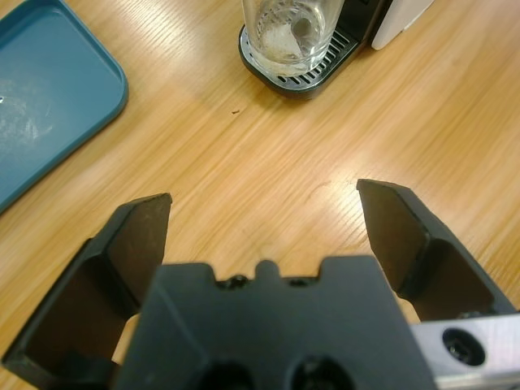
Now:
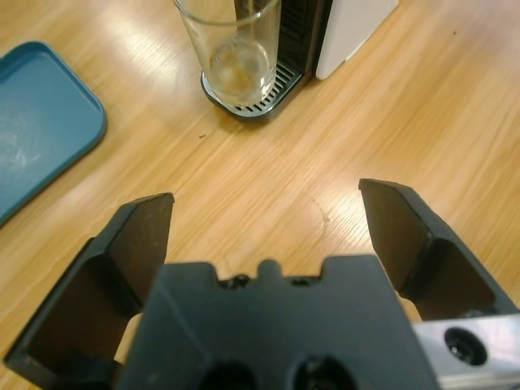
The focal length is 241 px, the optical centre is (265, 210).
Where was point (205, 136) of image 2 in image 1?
[239, 112]
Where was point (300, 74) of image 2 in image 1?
[356, 42]
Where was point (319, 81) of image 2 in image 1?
[374, 52]
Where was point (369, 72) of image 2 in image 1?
[429, 46]
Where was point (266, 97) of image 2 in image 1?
[316, 68]
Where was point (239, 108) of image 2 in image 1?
[282, 78]
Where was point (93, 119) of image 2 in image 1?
[113, 88]
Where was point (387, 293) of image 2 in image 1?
on the gripper
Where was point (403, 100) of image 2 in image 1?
[466, 81]
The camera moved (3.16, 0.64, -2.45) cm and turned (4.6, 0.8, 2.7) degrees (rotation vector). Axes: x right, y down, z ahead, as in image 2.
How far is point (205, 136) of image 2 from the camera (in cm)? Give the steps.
Same point in image 1: (239, 112)
Lens distortion: small
Without the rotation = (239, 112) rotated by (-4.6, -0.8, -2.7) degrees = (232, 135)
Shift in x = 232 - 205 = 27 px
Pixels from centre = 232 - 265 = -33 px
Depth = (focal length × move right - pixels from centre × move ahead) / shift = (241 × 3.16 - (-33) × (-2.45)) / 27 = (761.56 - 80.85) / 27 = 680.71 / 27 = 25.2 cm
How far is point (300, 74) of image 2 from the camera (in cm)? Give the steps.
Same point in image 1: (356, 42)
Lens distortion: small
Without the rotation = (356, 42) rotated by (-4.6, -0.8, -2.7) degrees = (341, 66)
Shift in x = 341 - 300 = 41 px
Pixels from centre = 341 - 265 = 76 px
Depth = (focal length × move right - pixels from centre × move ahead) / shift = (241 × 3.16 - 76 × (-2.45)) / 41 = (761.56 - (-186.2)) / 41 = 947.76 / 41 = 23.1 cm
